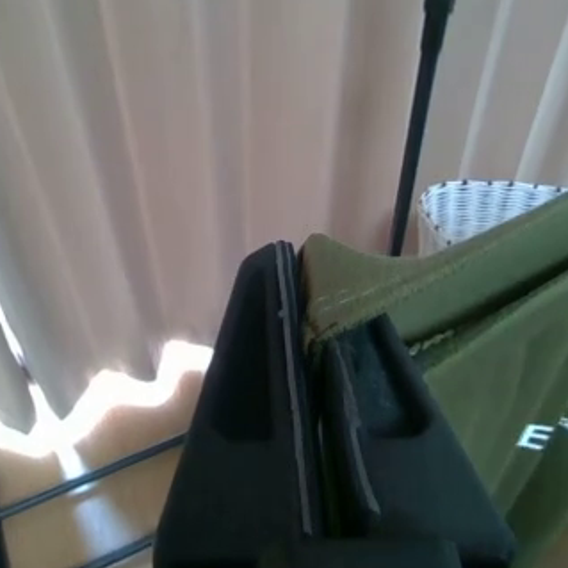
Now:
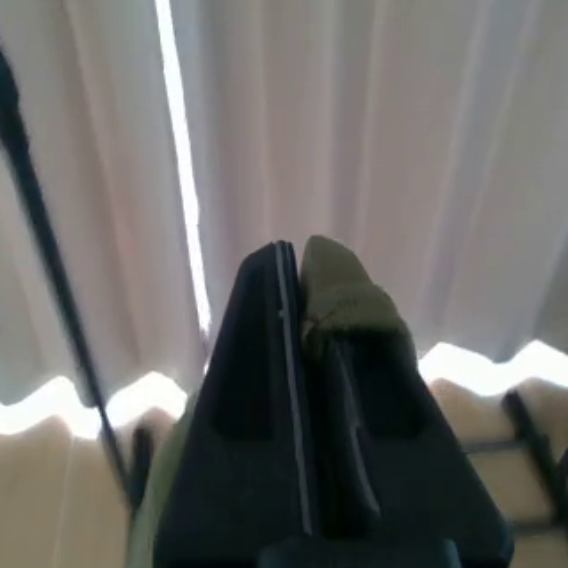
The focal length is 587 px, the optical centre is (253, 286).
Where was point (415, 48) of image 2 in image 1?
[142, 39]
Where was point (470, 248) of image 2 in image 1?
[247, 212]
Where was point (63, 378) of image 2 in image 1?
out of view
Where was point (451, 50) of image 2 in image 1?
[174, 36]
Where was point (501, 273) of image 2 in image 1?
[280, 229]
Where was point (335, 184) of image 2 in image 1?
[103, 179]
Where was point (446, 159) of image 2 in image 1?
[199, 136]
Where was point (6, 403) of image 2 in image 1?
out of view
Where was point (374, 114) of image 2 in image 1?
[122, 107]
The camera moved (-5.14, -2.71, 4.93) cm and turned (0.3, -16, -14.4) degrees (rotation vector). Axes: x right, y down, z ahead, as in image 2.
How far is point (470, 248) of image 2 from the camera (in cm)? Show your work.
Same point in image 1: (247, 212)
Lens distortion: small
With the camera's turn undone = (247, 212) rotated by (-0.3, 16, 14.4) degrees = (432, 234)
Shift in x = 432 - 470 = -38 px
Pixels from centre = 432 - 253 = 179 px
Depth = (focal length × move right - pixels from centre × move ahead) / shift = (587 × (-5.14) - 179 × 4.93) / (-38) = (-3017.18 - 882.47) / (-38) = -3899.65 / (-38) = 102.6 cm
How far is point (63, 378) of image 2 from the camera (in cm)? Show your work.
Same point in image 1: out of view, so can't triangulate
Estimated depth ≈ 118.1 cm
